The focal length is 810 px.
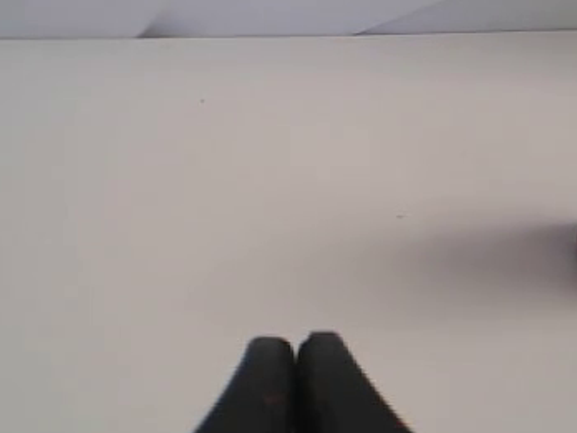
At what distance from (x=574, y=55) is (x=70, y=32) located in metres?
0.415

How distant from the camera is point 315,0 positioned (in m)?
0.680

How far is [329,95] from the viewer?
23.70 inches

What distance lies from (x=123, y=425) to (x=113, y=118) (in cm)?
28.4

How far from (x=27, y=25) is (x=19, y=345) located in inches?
15.28

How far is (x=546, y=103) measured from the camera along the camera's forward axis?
584 mm

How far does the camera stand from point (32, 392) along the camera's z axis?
0.361 m

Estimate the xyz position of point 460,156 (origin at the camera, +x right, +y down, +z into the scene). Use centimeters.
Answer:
(11.0, -3.8, 52.4)

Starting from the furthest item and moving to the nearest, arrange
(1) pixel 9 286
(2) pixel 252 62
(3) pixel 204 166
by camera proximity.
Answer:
(2) pixel 252 62 > (3) pixel 204 166 > (1) pixel 9 286

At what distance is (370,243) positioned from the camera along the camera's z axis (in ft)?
1.469

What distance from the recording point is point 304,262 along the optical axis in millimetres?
434

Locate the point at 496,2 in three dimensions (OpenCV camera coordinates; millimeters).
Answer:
(174, -179, 685)

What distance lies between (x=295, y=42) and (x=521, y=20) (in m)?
0.192

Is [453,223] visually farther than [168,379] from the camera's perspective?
Yes

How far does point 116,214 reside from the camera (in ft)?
1.557

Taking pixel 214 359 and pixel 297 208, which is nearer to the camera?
pixel 214 359

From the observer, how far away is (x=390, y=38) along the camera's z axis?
0.687 meters

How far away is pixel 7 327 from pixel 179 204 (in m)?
0.127

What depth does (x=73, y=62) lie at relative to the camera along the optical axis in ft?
2.155

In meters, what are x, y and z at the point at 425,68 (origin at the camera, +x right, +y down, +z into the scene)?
(0.107, -0.116, 0.639)

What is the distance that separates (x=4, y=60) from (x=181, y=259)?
0.320 metres

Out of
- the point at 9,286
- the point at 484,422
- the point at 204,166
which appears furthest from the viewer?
the point at 204,166

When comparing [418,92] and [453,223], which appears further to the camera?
[418,92]
